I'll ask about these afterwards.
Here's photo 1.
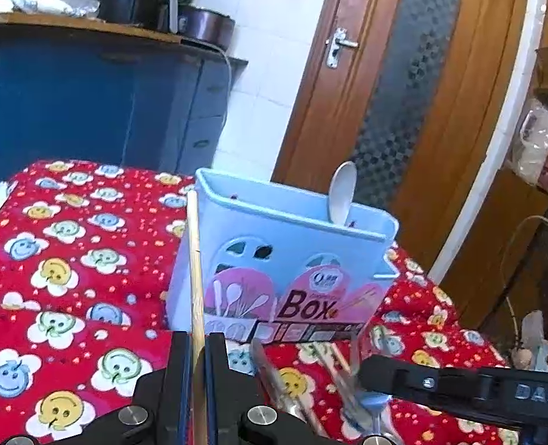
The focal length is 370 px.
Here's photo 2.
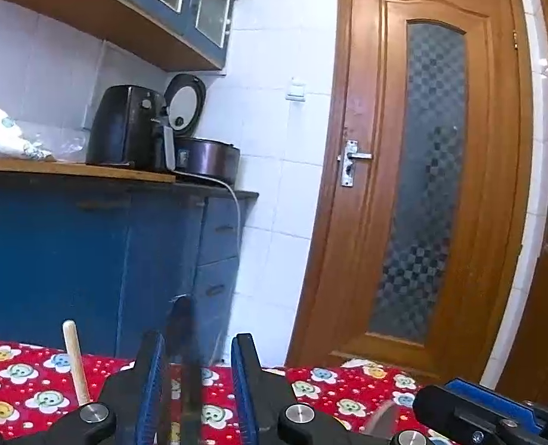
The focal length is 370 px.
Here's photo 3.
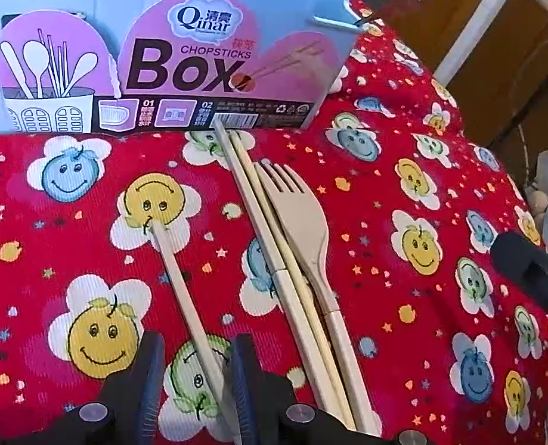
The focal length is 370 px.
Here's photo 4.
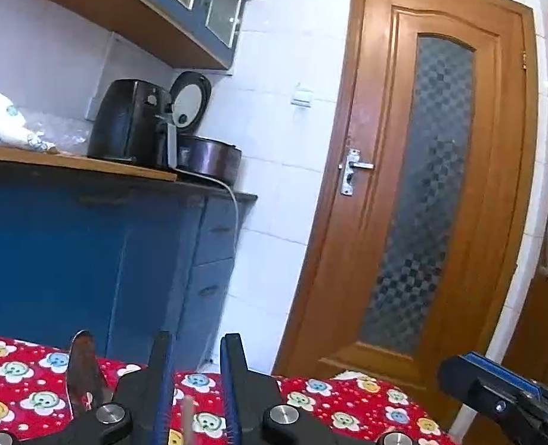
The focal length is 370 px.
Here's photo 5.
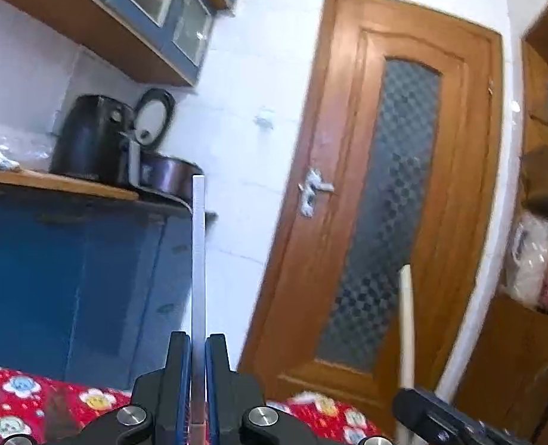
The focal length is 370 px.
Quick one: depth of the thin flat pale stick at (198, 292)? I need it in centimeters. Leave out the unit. 13.0
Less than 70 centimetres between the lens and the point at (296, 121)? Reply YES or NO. NO
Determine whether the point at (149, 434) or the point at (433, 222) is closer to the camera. point at (149, 434)
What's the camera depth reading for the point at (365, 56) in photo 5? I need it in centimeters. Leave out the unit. 143.6
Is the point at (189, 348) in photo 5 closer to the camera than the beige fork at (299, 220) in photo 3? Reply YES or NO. YES
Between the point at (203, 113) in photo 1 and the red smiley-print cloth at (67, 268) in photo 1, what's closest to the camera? red smiley-print cloth at (67, 268) in photo 1
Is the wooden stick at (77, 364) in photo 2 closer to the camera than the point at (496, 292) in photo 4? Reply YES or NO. YES
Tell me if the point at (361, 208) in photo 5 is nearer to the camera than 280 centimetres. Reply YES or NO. YES
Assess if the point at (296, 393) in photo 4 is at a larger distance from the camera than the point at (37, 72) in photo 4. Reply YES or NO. NO
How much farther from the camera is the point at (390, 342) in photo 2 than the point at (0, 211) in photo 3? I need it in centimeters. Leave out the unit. 127.0
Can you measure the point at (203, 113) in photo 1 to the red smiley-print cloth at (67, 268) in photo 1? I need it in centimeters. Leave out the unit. 120.9
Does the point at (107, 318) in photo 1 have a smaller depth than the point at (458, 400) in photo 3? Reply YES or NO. NO
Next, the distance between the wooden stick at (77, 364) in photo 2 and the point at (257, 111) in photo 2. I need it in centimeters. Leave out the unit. 151.8
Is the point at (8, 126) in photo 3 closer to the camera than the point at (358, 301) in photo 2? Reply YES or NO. YES
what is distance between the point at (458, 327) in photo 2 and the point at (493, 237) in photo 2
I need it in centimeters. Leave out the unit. 37.8
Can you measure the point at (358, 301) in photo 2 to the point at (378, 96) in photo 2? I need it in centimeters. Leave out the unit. 81.0
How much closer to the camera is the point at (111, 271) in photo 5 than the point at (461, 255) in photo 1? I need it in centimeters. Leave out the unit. 56.3
